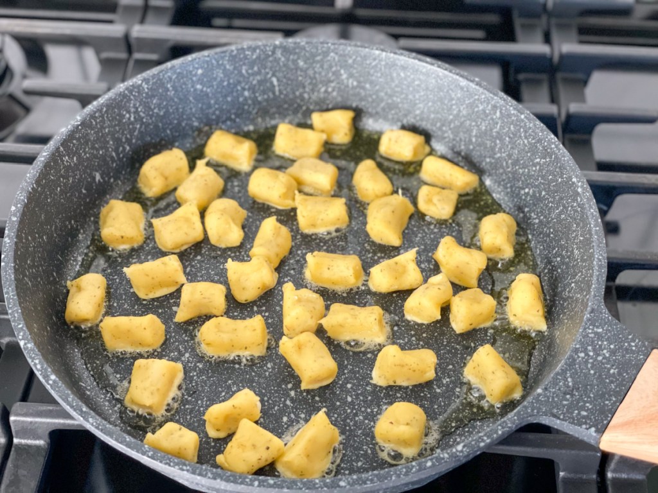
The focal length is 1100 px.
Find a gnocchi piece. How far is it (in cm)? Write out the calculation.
Pixel: (234, 336)
Endpoints: (198, 336), (266, 336)
Size in the image = 266 − 198 = 68 px
True size ≈ 3.2 cm
Distance from the camera = focal length × true size ÷ size in the image = 1100 × 3.2 ÷ 68 = 51.8 cm
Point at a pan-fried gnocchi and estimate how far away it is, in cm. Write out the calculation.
Pixel: (309, 449)
Endpoints: (286, 477), (330, 421)
Size in the image = √((330 − 286)² + (477 − 421)²) = 71 px
True size ≈ 3.0 cm
Distance from the camera = focal length × true size ÷ size in the image = 1100 × 3.0 ÷ 71 = 46.5 cm
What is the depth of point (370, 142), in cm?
61.5
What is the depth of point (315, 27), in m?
0.67
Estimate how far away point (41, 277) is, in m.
0.53
